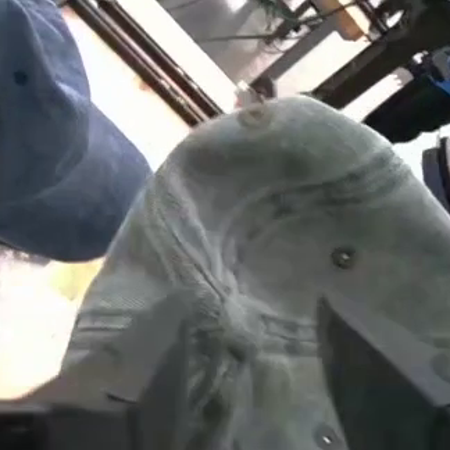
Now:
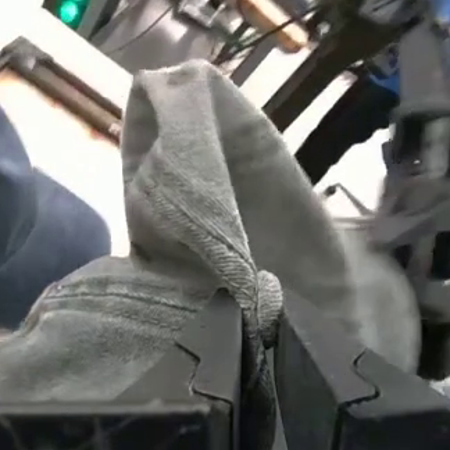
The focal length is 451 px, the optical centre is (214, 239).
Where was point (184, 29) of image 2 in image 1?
[243, 0]
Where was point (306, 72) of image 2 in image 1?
[370, 57]
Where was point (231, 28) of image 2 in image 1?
[292, 6]
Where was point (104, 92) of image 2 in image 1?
[161, 44]
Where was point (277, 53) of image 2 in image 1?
[335, 38]
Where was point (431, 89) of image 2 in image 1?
out of view
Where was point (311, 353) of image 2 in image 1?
on the gripper
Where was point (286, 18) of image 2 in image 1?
out of view
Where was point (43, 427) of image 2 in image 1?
on the gripper
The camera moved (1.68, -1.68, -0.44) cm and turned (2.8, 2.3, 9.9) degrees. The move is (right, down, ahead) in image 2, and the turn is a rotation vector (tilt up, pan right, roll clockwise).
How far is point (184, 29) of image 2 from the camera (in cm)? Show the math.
In image 1: (243, 0)
Lens distortion: small
With the camera's turn undone = (243, 0) rotated by (-2.8, -2.3, -9.9) degrees = (186, 28)
Disparity in x = 186 − 184 = 2 px, too small to triangulate
Depth ≈ 274.0 cm
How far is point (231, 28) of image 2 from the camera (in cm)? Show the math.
In image 1: (292, 6)
Lens distortion: small
With the camera's turn undone = (292, 6) rotated by (-2.8, -2.3, -9.9) degrees = (234, 26)
Disparity in x = 234 − 231 = 3 px, too small to triangulate
Depth ≈ 274.3 cm
